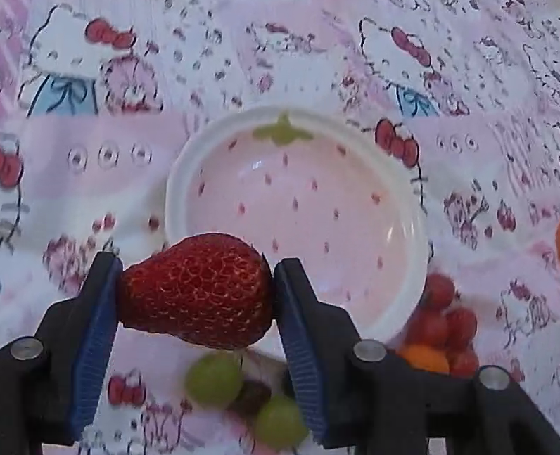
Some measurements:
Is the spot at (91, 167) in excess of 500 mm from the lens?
Nope.

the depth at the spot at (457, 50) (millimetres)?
483 mm.

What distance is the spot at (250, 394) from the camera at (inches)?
9.6 in.

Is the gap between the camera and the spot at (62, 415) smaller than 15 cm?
Yep.

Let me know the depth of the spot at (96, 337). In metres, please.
0.087 m.

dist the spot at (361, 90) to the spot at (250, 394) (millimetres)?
274 mm.

